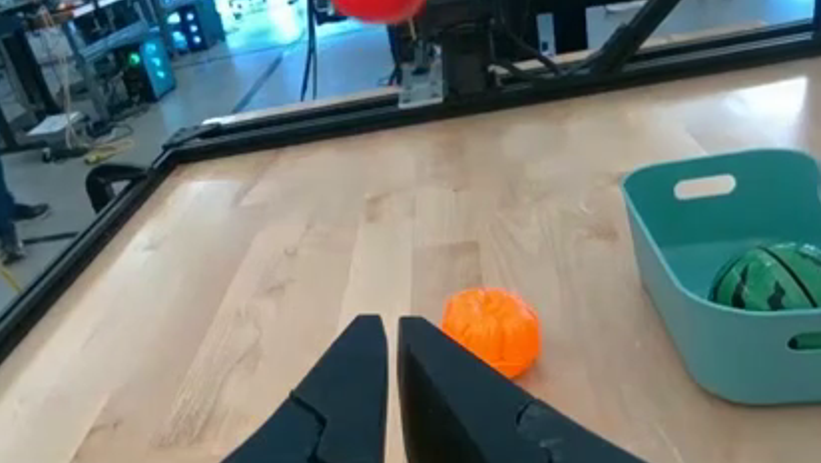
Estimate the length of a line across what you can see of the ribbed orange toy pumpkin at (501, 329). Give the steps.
True size ~ 5.1 cm
Opposite edges: (456, 296), (536, 355)
Size in pixels = sqrt((536 - 456)**2 + (355 - 296)**2) = 99 px
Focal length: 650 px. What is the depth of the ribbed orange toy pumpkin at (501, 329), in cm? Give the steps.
Distance from the camera = focal length * true size / size in pixels = 650 * 5.1 / 99 = 33.5 cm
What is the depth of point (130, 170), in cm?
73.0
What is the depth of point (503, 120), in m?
0.687
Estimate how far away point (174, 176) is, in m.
0.771
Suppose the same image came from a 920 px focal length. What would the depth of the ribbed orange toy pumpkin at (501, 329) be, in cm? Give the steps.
Distance from the camera = focal length * true size / size in pixels = 920 * 5.1 / 99 = 47.4 cm
